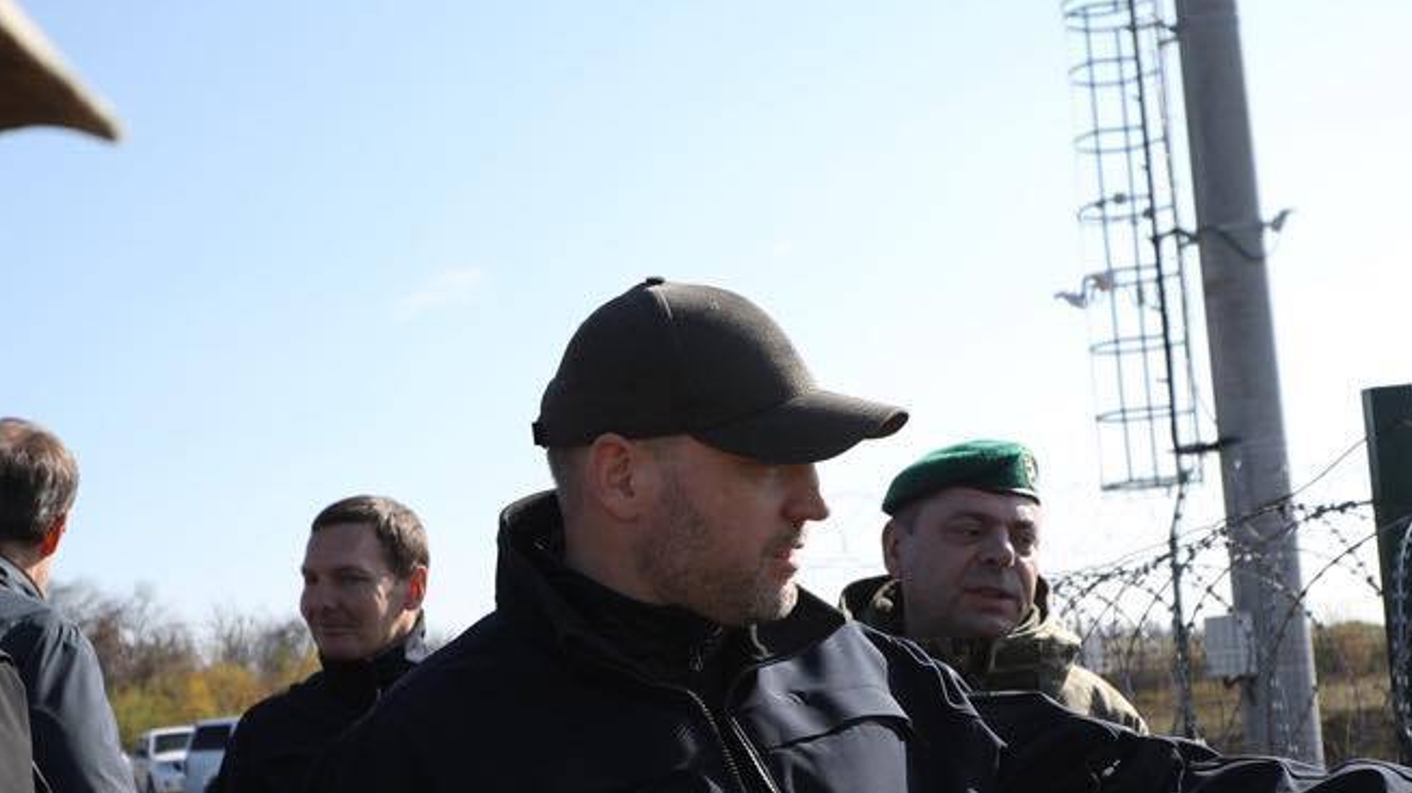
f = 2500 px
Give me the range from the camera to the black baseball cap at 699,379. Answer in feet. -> 7.1 feet
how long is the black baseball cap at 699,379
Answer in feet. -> 1.0 feet
